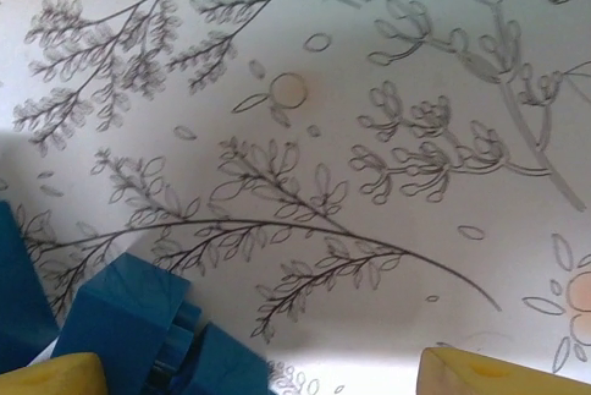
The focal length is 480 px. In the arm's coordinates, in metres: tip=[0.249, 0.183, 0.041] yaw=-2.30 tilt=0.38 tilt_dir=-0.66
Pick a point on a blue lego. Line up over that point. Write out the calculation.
Blue lego: at (169, 367)
Going straight down, the gripper lands at: (264, 320)
Gap right in the picture: about -0.018 m
Gap up in the picture: about 0.000 m
Picture right, in the arm's axes = (cos(yaw), sin(yaw)) = (cos(-2.30), sin(-2.30)) = (-0.666, -0.746)
Picture up, in the arm's axes = (-sin(yaw), cos(yaw)) = (0.746, -0.666)
Move = gap right * picture right + gap up * picture up = -0.018 * (-0.666, -0.746) + 0.000 * (0.746, -0.666) = (0.012, 0.013) m
Target = tip + move = (0.249, 0.183) + (0.012, 0.013) = (0.261, 0.196) m
Length of the move = sqrt(0.012^2 + 0.013^2) = 0.018 m
Lined up already (within 0.02 m)? 0.018 < 0.02, so yes
